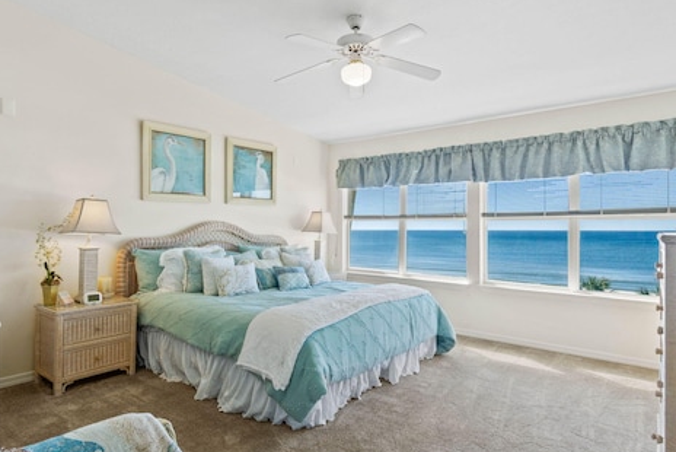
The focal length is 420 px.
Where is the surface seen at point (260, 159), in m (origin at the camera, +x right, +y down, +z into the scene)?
(-0.94, -0.78, 5.09)

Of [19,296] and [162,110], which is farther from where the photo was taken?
[162,110]

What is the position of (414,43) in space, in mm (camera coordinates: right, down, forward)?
(557, -1334, 3194)

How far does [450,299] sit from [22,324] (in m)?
4.20

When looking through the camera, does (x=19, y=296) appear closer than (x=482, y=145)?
Yes

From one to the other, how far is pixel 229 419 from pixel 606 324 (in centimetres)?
351

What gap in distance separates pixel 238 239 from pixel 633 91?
13.3ft

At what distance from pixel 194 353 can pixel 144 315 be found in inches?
26.2

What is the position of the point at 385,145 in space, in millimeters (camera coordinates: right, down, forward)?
(612, -1046, 5616)

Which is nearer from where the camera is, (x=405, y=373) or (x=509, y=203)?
(x=405, y=373)

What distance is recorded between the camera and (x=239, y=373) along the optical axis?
2.78 meters

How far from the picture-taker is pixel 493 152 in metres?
4.66

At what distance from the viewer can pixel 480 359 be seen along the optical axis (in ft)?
13.0

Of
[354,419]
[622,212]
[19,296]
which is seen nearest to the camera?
[354,419]

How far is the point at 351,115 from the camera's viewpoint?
4880 mm

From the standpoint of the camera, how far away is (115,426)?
121 centimetres

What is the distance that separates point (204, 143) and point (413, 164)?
8.07 ft

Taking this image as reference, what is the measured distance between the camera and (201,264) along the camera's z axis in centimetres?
383

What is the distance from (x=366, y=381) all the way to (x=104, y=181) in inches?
112

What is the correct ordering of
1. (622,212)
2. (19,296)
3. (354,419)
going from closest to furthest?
(354,419), (19,296), (622,212)

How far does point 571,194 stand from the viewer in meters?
4.34

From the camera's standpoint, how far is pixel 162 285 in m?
3.74

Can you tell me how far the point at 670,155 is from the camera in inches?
146
